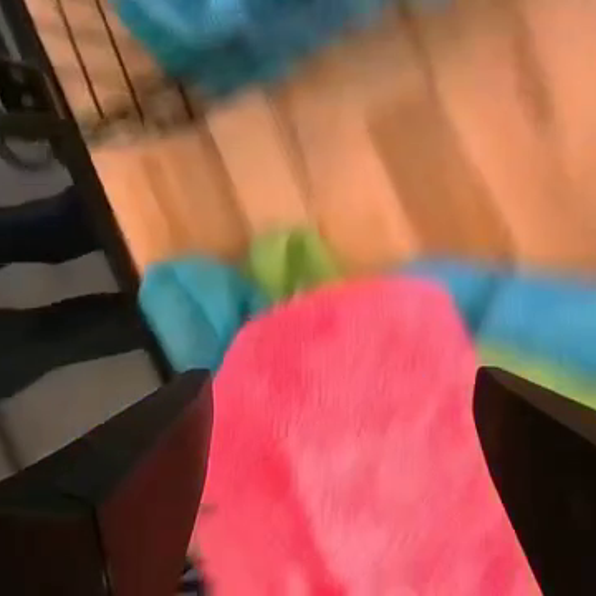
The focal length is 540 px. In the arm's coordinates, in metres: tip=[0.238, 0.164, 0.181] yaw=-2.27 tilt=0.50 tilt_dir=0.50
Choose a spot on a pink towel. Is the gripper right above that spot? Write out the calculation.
Pink towel: at (353, 510)
Spot straight below the gripper: (488, 276)
Gap right in the image ≈ -0.041 m
Gap up in the image ≈ -0.101 m
Image right, in the arm's axes = (cos(yaw), sin(yaw)) = (cos(-2.27), sin(-2.27)) = (-0.644, -0.765)
Image up, in the arm's axes = (-sin(yaw), cos(yaw)) = (0.765, -0.644)
Move = gap right × image right + gap up × image up = -0.041 × (-0.644, -0.765) + (-0.101) × (0.765, -0.644) = (-0.051, 0.096) m
Goal = tip + move = (0.238, 0.164) + (-0.051, 0.096) = (0.187, 0.260) m
Distance to move = √((-0.051)² + 0.096²) = 0.109 m
Lined up (within 0.02 m)? 0.109 ≥ 0.02, so no
